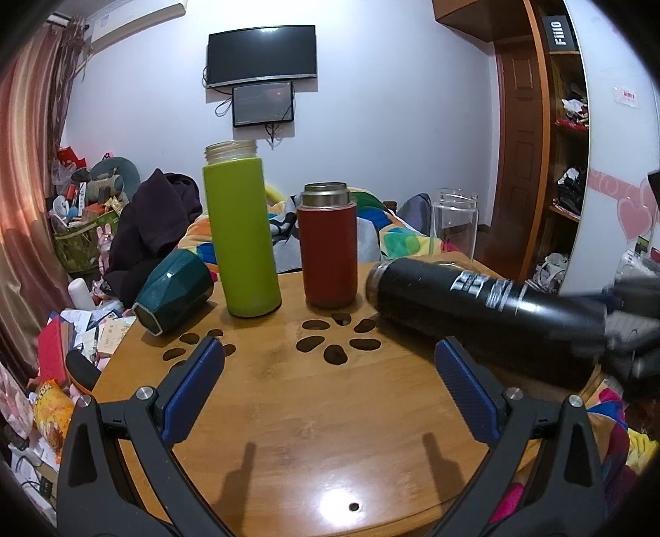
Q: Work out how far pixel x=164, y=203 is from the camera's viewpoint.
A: 759 mm
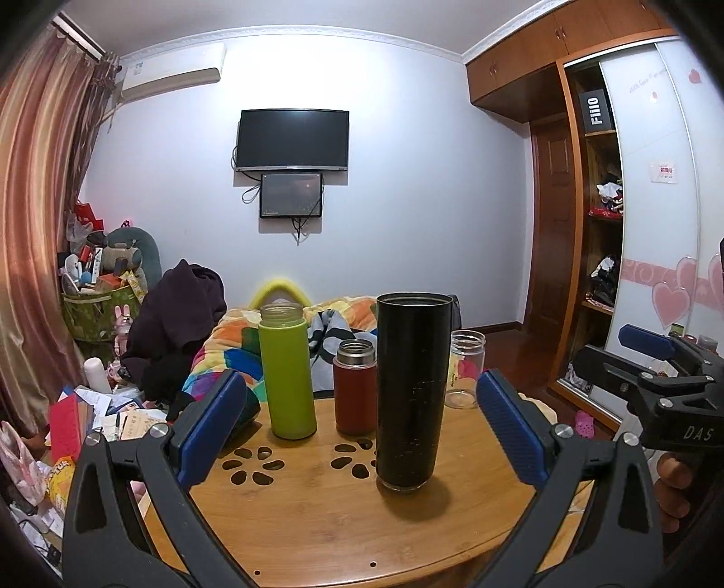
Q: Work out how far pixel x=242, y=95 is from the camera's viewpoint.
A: 1428 mm
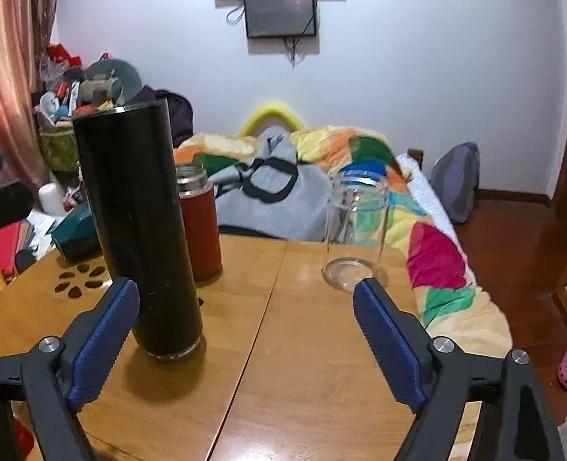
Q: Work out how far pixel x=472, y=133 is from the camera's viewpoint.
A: 1598 mm
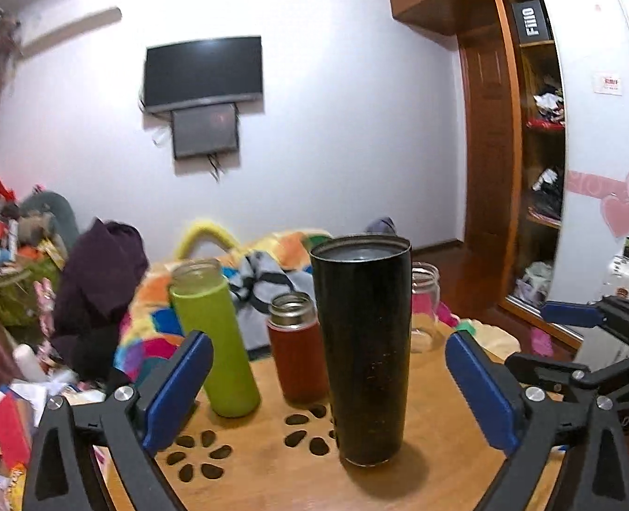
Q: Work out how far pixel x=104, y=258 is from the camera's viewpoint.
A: 762 mm
